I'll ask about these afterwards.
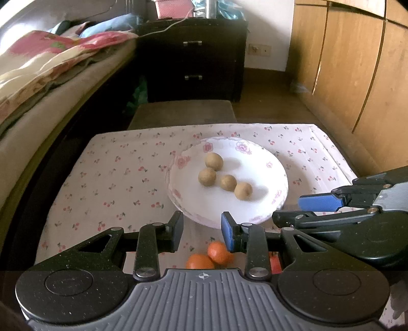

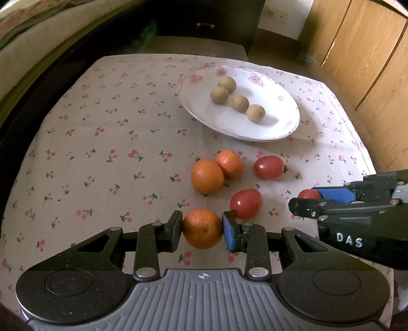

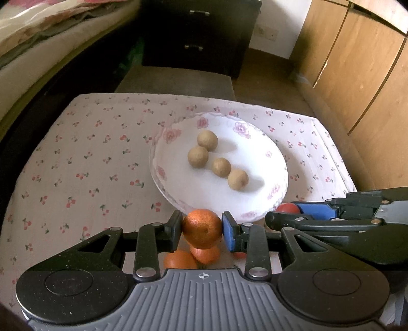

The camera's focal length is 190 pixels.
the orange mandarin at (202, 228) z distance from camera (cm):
13.6
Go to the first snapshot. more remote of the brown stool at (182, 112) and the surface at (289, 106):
surface at (289, 106)
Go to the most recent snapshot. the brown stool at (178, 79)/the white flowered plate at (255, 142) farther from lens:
brown stool
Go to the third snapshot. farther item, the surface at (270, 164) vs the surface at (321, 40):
surface at (321, 40)
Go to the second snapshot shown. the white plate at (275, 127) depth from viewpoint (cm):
26.0
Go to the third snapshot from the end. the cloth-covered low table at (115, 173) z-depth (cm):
32.3
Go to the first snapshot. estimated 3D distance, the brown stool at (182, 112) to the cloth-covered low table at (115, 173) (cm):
25.0
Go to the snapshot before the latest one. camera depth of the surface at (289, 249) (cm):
7.5
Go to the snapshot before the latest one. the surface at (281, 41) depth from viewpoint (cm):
109.0
